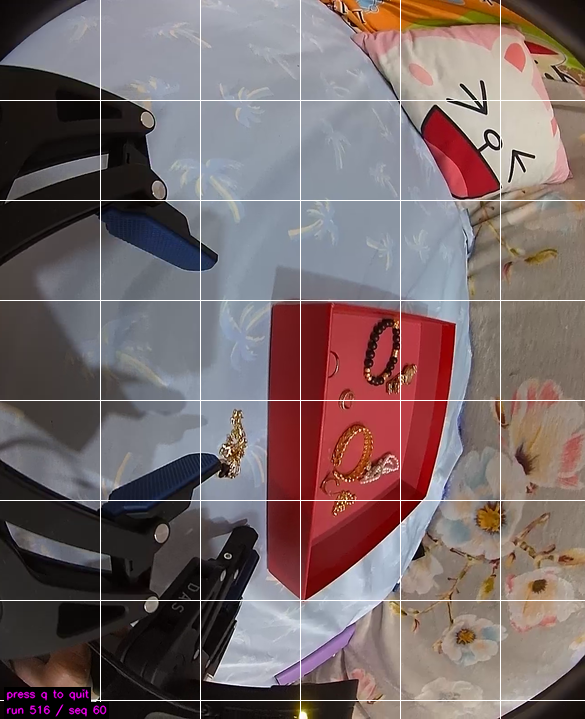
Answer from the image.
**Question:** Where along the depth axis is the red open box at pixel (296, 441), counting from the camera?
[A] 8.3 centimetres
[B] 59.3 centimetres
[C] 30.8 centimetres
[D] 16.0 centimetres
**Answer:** [D] 16.0 centimetres

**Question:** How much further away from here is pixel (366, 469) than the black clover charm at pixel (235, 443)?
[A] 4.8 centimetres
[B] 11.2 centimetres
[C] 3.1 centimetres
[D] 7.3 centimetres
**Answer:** [B] 11.2 centimetres

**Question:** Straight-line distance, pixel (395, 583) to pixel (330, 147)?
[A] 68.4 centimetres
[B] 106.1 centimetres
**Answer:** [A] 68.4 centimetres

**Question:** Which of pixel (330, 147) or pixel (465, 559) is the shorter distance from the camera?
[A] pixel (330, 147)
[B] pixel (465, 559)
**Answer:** [A] pixel (330, 147)

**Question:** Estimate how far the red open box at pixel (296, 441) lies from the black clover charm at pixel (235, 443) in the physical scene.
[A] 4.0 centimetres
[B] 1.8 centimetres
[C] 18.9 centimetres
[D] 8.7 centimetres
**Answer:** [A] 4.0 centimetres

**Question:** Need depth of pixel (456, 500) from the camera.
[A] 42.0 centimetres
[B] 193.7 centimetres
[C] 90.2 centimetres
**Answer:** [A] 42.0 centimetres

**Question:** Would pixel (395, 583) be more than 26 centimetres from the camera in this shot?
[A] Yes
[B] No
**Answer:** [A] Yes

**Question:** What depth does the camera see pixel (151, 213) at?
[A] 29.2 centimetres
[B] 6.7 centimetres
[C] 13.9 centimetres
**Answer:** [B] 6.7 centimetres

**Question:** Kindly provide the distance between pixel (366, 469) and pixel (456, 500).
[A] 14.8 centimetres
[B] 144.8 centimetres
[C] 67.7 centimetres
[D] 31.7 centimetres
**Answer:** [D] 31.7 centimetres

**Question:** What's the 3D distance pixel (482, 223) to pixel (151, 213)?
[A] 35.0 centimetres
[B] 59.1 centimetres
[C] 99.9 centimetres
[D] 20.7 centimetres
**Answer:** [B] 59.1 centimetres

